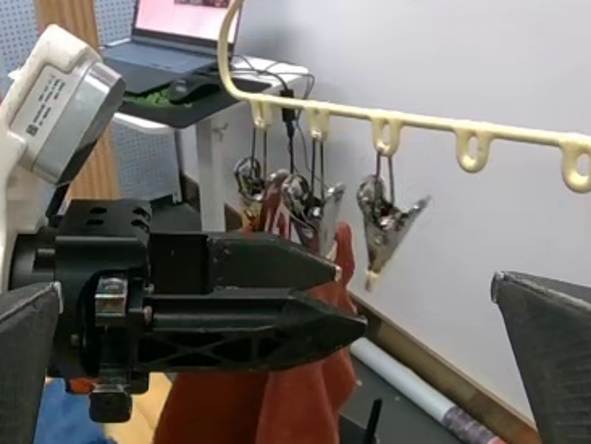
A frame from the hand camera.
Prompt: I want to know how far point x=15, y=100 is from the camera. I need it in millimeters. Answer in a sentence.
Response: I'd estimate 170 mm.

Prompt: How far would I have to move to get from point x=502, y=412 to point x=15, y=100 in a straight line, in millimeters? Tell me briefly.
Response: Roughly 1139 mm in a straight line.

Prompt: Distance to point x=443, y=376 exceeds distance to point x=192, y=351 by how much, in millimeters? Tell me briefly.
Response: Close to 1081 mm.

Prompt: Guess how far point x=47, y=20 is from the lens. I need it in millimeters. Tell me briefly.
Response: 473 mm from the camera.

